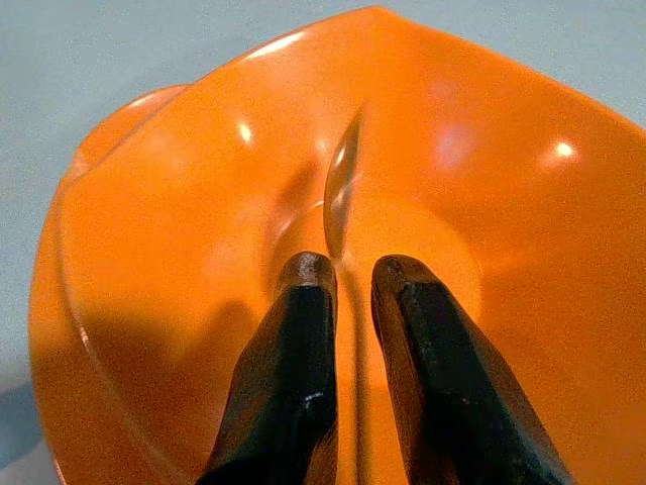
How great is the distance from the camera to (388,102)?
6.67 inches

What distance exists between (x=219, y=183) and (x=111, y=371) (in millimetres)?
75

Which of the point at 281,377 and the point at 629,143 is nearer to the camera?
the point at 281,377

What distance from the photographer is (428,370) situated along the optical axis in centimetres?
6.2

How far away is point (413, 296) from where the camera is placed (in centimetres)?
7.6

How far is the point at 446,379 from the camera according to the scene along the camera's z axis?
6.0cm

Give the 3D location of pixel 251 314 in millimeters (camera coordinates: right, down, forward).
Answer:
(-27, 28, 156)

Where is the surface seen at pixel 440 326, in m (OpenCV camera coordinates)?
(0.020, 0.015, 0.069)

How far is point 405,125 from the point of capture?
17.2cm

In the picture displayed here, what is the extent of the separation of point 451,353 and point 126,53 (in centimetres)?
25.9

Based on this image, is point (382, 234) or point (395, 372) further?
point (382, 234)

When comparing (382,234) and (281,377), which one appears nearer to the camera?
(281,377)

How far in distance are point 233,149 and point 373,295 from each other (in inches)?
3.26

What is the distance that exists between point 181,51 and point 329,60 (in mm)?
131

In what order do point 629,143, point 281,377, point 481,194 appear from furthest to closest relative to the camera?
point 481,194 → point 629,143 → point 281,377

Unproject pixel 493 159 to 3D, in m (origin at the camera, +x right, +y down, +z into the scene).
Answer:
(0.068, -0.032, 0.166)

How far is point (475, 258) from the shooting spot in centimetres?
17.0

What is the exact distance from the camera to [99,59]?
23.8 cm

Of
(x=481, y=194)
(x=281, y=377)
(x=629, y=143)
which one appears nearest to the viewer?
(x=281, y=377)

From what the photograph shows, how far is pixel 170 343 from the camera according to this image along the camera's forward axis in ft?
0.383

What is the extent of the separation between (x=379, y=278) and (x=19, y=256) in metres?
0.150

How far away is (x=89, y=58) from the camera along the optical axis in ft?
0.783

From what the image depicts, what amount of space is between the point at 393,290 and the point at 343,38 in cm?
11.6
